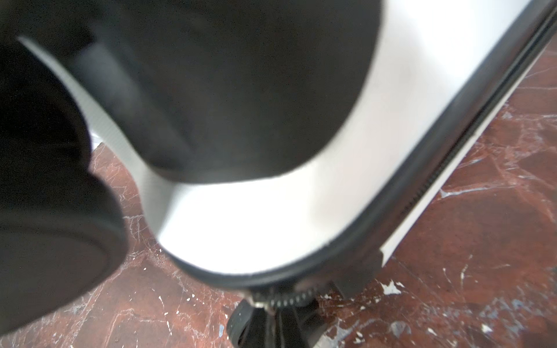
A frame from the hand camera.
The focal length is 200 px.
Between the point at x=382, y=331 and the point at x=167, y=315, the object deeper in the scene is the point at x=167, y=315.
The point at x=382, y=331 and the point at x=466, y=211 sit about 4 inches from each other.
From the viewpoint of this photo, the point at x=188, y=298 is 8 inches away.
